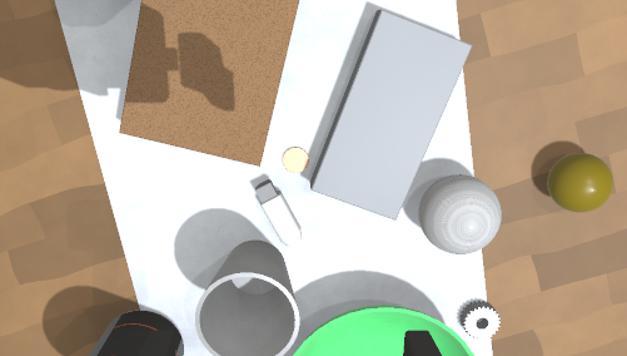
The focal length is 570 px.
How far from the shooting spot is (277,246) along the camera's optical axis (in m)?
0.441

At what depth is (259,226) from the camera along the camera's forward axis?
1.431ft

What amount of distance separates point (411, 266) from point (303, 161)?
120 millimetres

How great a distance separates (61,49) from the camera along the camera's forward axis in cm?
39.9

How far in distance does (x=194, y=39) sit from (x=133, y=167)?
11.2 cm

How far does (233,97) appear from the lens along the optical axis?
0.383 meters

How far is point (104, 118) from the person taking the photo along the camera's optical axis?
0.412 m

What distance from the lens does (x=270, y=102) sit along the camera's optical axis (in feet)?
1.261

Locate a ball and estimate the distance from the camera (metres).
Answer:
(459,214), 0.382 metres

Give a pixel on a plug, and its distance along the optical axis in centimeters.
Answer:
(278, 213), 41.6 centimeters

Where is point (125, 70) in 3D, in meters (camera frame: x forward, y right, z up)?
(0.404, -0.135, 0.077)

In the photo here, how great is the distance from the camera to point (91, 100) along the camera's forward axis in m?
0.408

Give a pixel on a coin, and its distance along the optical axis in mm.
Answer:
(295, 159), 422 mm

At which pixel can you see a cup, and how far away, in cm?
[249, 307], 42.9 cm

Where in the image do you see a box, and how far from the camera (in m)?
(388, 114), 0.393 m

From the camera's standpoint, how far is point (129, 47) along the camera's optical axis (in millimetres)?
400

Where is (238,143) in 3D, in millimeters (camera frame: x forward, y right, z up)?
(391, -52, 24)
